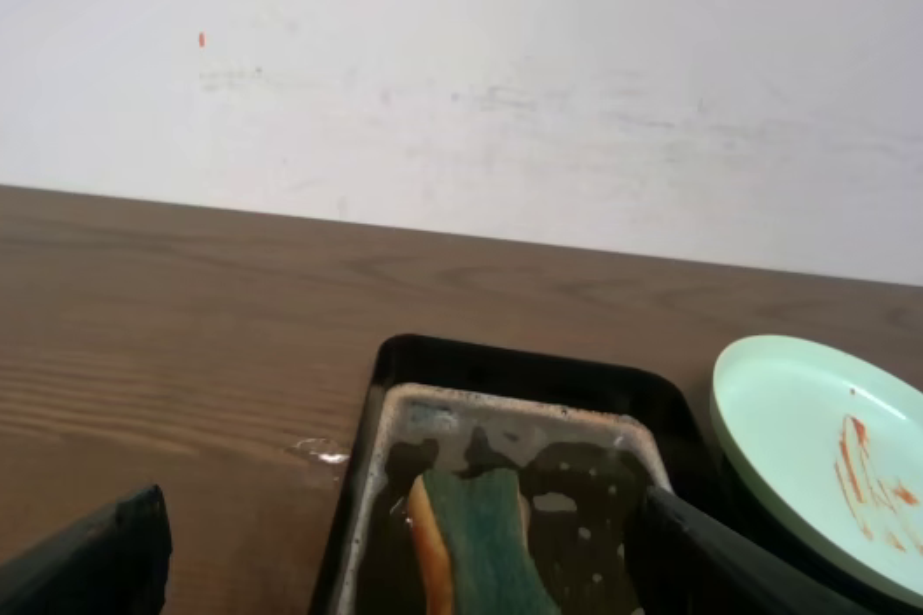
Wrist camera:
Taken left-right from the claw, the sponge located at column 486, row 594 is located 0.04 m to the right.
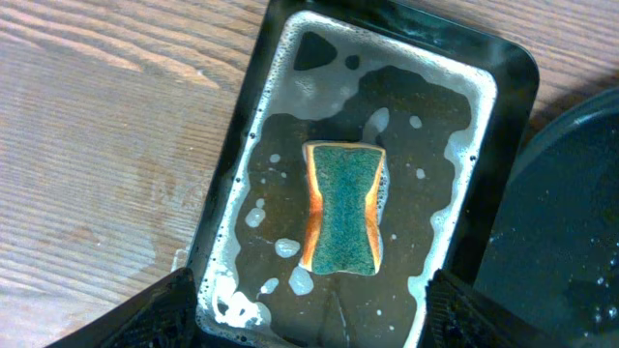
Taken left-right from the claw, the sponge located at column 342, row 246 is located 0.02 m to the right.
